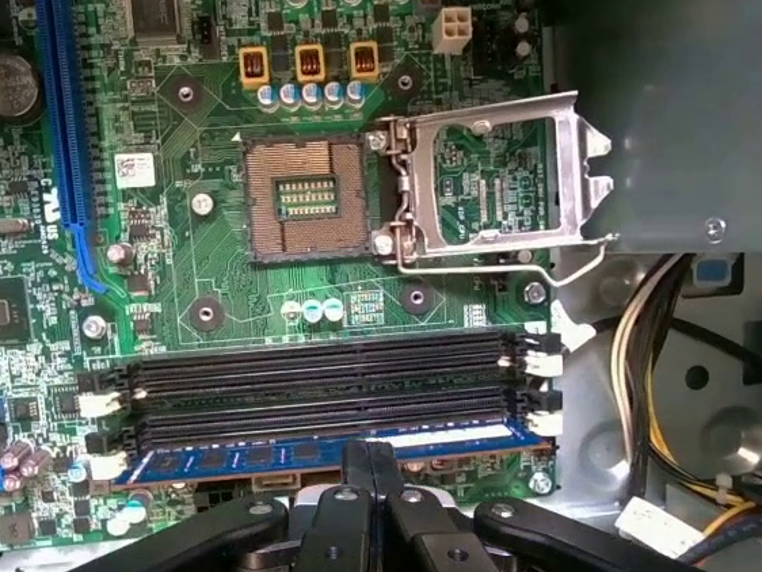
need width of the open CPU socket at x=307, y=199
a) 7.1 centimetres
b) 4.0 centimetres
b
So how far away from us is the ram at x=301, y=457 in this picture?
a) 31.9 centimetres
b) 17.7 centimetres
b
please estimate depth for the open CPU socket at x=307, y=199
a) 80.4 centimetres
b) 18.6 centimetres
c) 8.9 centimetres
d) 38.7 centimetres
b
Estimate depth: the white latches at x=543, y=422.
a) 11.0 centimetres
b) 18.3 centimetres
b
